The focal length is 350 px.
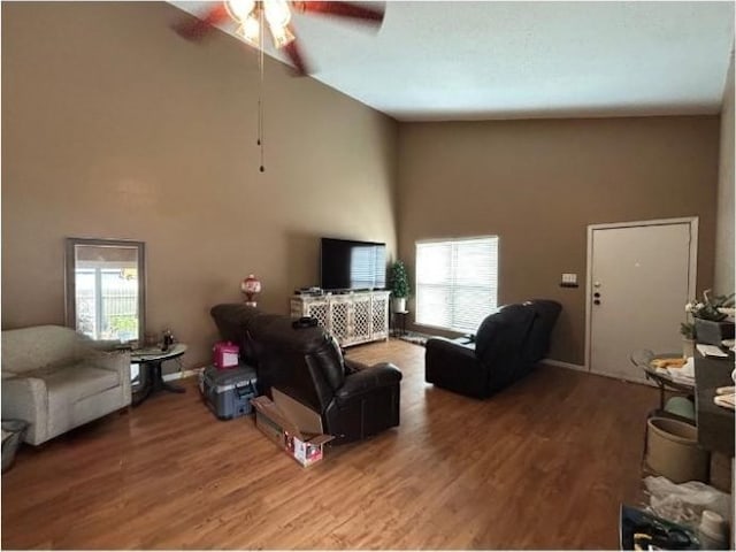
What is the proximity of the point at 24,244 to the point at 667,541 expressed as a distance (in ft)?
15.4

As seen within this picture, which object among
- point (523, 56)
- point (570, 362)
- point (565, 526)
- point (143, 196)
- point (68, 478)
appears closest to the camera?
point (565, 526)

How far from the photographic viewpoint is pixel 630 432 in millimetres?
2852

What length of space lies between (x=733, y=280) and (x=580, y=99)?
2406mm

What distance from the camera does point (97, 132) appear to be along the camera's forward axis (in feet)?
11.2

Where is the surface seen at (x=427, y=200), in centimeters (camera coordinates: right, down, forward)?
(104, -132, 616)

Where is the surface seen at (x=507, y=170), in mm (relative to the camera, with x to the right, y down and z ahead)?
(2025, -1525, 5105)

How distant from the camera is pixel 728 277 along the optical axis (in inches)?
105

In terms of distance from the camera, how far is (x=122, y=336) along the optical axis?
355 cm

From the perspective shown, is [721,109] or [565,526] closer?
[565,526]

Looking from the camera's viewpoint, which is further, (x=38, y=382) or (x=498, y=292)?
(x=498, y=292)

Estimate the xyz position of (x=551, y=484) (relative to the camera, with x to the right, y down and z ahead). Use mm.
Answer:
(1139, 1296, 2188)

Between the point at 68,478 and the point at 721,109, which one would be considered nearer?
the point at 68,478

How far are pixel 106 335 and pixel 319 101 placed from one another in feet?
13.5

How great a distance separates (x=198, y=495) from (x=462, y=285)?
15.3ft

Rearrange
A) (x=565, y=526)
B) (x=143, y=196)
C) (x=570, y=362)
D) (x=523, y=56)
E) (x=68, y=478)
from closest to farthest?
(x=565, y=526) → (x=68, y=478) → (x=523, y=56) → (x=143, y=196) → (x=570, y=362)

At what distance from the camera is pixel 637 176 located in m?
4.12

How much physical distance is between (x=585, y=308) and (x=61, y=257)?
577 cm

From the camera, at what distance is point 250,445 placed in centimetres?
261

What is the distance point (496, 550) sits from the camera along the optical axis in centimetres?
170

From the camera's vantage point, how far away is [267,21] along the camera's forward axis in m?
2.46

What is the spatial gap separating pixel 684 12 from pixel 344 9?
7.33 feet

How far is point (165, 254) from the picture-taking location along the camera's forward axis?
3.88 meters
